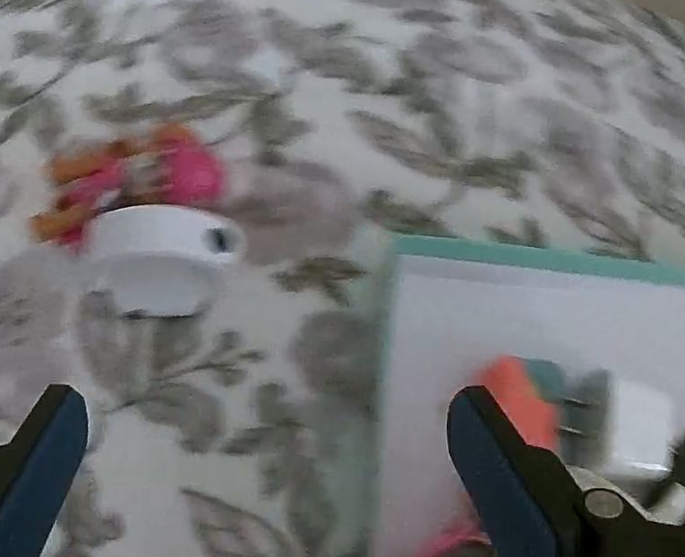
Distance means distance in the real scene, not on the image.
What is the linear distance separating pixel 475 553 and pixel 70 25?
1.102 feet

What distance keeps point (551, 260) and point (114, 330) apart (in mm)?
188

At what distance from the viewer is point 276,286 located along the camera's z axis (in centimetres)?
23.1

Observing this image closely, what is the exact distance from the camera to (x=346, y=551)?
0.637 ft

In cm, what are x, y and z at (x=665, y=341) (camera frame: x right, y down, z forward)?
(16.8, 3.4, 24.7)

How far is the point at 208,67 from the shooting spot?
269 mm

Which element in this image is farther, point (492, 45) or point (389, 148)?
point (492, 45)

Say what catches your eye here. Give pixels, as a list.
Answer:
- white plastic ring (164, 263)

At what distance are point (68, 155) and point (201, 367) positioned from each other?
0.126m

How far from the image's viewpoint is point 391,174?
10.27 inches

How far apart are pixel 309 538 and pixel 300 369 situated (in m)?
0.068

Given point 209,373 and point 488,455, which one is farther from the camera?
point 209,373

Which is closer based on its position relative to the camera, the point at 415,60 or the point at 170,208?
the point at 170,208

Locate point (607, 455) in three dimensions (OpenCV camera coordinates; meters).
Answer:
(0.104, 0.068, 0.187)

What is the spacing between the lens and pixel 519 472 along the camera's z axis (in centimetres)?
8.6

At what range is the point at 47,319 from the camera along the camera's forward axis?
208 mm

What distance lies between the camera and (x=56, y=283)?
0.703 feet

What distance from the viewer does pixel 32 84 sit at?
0.252 m
